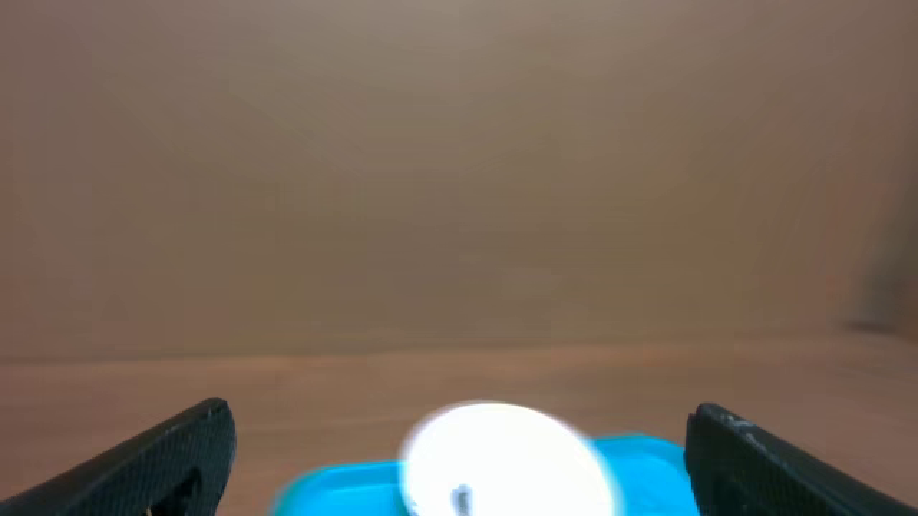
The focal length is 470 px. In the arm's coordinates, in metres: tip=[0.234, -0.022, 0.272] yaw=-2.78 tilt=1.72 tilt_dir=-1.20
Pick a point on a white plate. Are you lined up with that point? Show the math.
White plate: at (501, 457)
Spot straight below the gripper: below the image
Gap right in the image ≈ 0.069 m
Gap up in the image ≈ 0.302 m
Image right, in the arm's axes = (cos(yaw), sin(yaw)) = (cos(-2.78), sin(-2.78)) = (-0.935, -0.354)
Image up, in the arm's axes = (-sin(yaw), cos(yaw)) = (0.354, -0.935)
Move = gap right × image right + gap up × image up = 0.069 × (-0.935, -0.354) + 0.302 × (0.354, -0.935) = (0.042, -0.307) m
New position = tip + move = (0.234, -0.022) + (0.042, -0.307) = (0.276, -0.329) m
Length of the move = √(0.042² + (-0.307)²) = 0.310 m
Lined up (within 0.02 m)? 0.310 ≥ 0.02, so no
